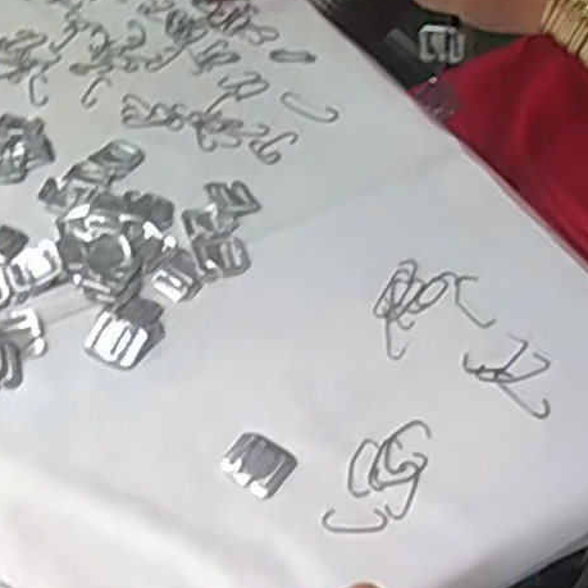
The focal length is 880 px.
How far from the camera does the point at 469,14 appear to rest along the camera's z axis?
56.3 cm

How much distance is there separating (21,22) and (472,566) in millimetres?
601

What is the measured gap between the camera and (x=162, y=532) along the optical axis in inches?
18.51

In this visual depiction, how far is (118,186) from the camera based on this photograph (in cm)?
64.1

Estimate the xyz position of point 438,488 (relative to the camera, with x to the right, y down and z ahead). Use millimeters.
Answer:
(79, 107, 488)

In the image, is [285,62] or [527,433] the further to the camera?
[285,62]

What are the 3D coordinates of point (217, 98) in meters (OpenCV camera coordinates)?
(-0.062, -0.158, 0.704)

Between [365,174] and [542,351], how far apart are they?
18.2 cm

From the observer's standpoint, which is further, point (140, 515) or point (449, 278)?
point (449, 278)

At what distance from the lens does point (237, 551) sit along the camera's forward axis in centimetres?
46.4

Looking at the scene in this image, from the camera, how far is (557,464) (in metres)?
0.501

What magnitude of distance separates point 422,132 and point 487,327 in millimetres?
183

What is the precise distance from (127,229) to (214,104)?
0.155 m

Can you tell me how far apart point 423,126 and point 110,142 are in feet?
0.788

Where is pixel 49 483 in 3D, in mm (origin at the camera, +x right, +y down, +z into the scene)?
(-137, 106, 489)

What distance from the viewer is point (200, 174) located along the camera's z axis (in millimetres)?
644

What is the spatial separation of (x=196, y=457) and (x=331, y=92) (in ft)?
1.110

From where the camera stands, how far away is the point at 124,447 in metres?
0.502

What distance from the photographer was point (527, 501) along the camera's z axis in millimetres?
487

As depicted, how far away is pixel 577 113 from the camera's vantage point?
684 mm

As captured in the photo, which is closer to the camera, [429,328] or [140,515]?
[140,515]

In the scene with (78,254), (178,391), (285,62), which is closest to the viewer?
(178,391)

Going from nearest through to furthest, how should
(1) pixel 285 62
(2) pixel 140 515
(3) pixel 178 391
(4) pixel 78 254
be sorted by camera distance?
(2) pixel 140 515 → (3) pixel 178 391 → (4) pixel 78 254 → (1) pixel 285 62
